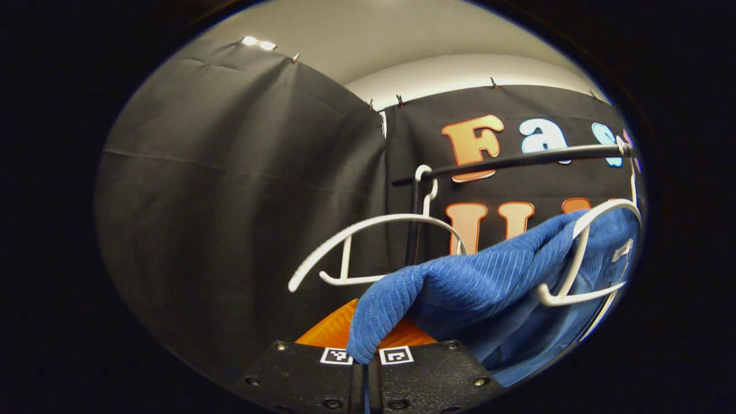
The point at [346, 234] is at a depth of 17.8 cm.
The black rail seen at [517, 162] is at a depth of 15.0 cm.
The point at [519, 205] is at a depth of 44.8 cm.
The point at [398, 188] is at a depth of 82.1 cm.
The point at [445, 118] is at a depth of 71.1 cm.
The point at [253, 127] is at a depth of 42.5 cm.
